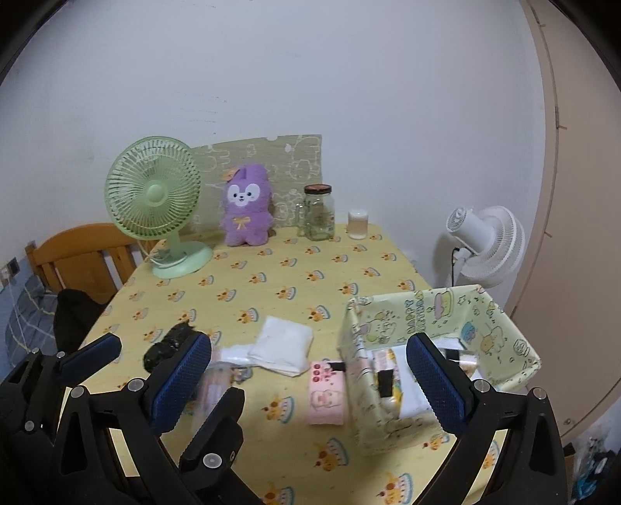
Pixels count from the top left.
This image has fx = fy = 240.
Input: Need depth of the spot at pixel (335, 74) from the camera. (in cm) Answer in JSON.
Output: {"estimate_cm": 50.9}
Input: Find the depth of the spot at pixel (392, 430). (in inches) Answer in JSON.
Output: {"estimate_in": 5.2}
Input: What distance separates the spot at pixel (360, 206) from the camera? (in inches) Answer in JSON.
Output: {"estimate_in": 28.2}
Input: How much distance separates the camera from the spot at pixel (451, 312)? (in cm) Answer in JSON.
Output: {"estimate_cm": 27.6}
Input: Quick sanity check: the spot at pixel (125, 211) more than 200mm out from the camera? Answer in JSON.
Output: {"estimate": true}
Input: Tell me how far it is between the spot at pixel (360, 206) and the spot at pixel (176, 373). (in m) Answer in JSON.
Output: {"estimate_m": 0.714}
